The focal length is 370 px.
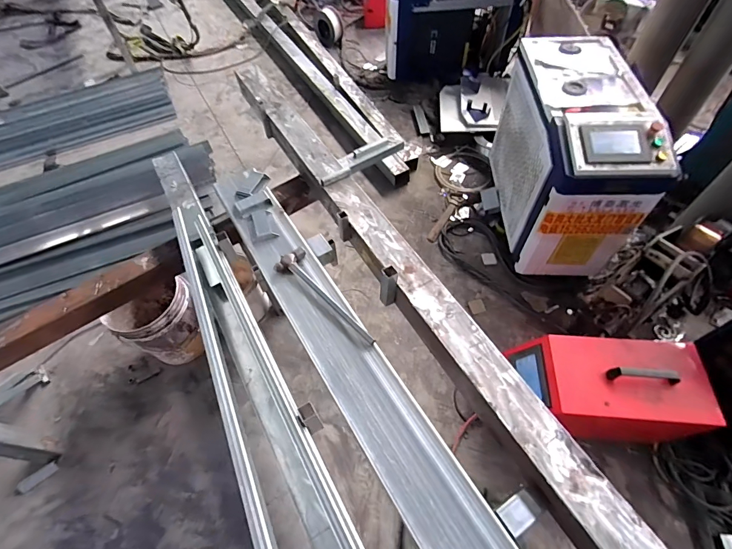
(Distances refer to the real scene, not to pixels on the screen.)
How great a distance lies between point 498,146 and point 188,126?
6.531ft

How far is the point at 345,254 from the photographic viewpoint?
1894mm

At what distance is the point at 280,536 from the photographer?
49.24 inches

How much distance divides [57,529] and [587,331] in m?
2.078

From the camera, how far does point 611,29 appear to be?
2.083 meters

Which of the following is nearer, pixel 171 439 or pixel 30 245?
pixel 171 439

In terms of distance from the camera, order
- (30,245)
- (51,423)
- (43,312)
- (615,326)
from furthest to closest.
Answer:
(30,245)
(51,423)
(615,326)
(43,312)

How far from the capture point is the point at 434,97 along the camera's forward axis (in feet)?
8.286

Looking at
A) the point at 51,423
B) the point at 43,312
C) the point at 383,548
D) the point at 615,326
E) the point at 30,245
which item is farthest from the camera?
the point at 30,245

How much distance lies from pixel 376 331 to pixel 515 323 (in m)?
0.607

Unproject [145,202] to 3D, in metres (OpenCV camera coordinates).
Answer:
(-1.276, -0.415, 2.147)

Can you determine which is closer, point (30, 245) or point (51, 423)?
point (51, 423)

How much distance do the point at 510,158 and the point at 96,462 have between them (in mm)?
2151

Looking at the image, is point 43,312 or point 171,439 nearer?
point 43,312

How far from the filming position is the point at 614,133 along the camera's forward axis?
4.020 feet

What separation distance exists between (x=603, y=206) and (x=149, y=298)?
6.000ft

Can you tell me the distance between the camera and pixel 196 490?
138.1 centimetres

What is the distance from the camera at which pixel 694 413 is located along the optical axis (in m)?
1.088

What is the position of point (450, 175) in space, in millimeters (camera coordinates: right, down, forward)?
(489, -573, 2149)

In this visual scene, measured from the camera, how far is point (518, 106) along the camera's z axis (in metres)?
1.621

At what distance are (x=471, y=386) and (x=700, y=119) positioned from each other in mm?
2412

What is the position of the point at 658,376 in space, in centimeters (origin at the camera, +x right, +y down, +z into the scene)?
(88.5, 30.9, 112.3)

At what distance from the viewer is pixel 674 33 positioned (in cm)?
171.8
